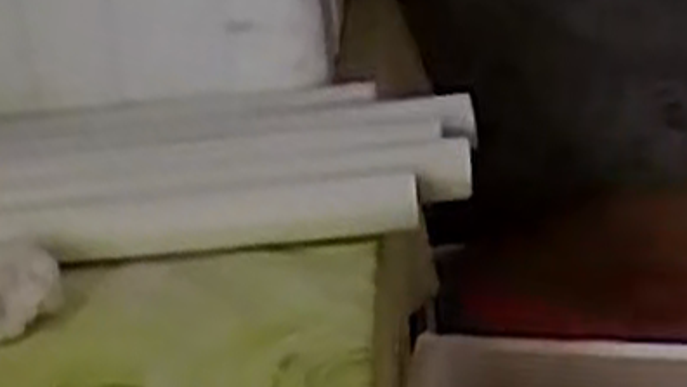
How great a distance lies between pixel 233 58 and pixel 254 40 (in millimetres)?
32

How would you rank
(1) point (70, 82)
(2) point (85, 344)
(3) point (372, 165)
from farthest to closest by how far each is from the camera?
(1) point (70, 82)
(3) point (372, 165)
(2) point (85, 344)

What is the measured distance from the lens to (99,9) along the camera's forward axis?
0.898 metres

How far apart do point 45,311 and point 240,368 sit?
11.7 cm

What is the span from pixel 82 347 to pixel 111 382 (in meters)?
0.036

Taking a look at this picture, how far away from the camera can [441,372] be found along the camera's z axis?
990mm

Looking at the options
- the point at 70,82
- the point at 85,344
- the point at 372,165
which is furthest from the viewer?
the point at 70,82

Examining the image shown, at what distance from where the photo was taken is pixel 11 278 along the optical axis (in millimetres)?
749

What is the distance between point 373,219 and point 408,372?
9.03 inches

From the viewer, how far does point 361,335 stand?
0.726 metres

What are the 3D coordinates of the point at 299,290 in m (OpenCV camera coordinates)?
(-0.025, 0.054, 0.768)

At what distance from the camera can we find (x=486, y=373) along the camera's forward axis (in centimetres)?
98.1

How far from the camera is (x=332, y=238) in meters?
0.812

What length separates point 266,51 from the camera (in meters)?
0.887

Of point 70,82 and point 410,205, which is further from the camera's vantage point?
point 70,82

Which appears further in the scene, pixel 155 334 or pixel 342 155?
pixel 342 155

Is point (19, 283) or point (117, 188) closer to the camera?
point (19, 283)

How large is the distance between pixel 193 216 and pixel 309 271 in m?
0.083

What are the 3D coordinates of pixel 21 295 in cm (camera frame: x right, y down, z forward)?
(-17.6, 5.6, 74.0)

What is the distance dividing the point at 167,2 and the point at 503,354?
0.340 m

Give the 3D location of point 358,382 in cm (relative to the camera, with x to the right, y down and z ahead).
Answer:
(0.7, 9.3, 67.7)

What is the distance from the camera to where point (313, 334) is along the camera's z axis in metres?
0.732

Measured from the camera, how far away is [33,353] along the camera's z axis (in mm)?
730
